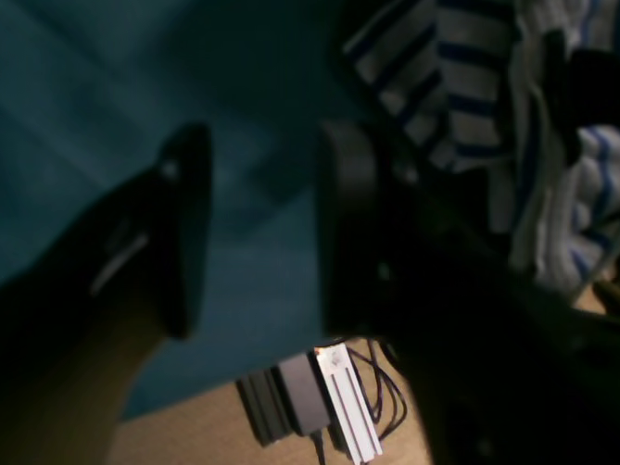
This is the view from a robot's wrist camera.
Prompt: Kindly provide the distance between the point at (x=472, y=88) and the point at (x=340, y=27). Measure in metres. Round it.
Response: 0.07

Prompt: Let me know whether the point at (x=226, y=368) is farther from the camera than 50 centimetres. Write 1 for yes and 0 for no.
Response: 0

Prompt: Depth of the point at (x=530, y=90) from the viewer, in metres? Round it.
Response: 0.18

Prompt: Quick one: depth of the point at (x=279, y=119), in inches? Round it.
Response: 8

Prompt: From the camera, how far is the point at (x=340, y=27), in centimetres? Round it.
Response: 21

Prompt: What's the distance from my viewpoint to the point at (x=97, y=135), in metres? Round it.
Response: 0.19

